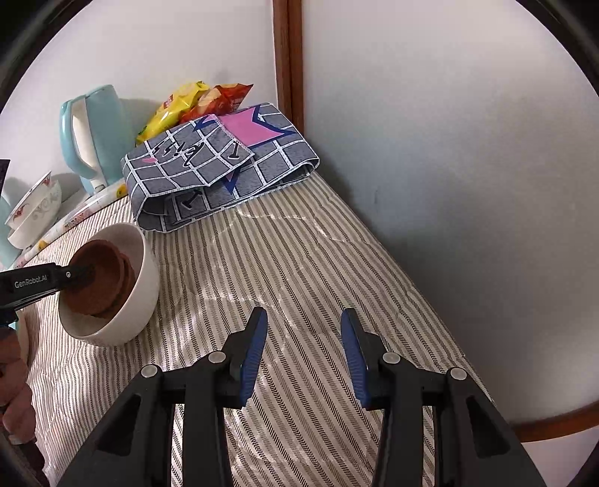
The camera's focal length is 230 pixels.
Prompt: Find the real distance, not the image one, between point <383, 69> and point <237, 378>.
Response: 14.9 inches

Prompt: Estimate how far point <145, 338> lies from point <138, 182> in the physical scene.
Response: 7.0 inches

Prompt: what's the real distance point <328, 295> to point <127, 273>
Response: 7.4 inches

